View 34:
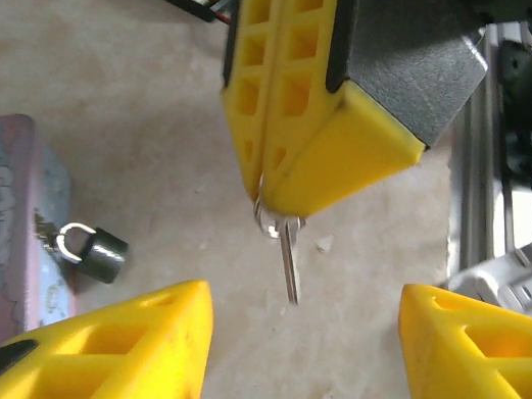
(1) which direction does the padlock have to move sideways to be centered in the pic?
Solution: right
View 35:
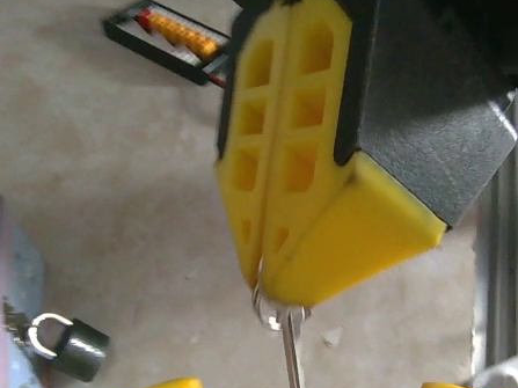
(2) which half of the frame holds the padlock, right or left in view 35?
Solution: left
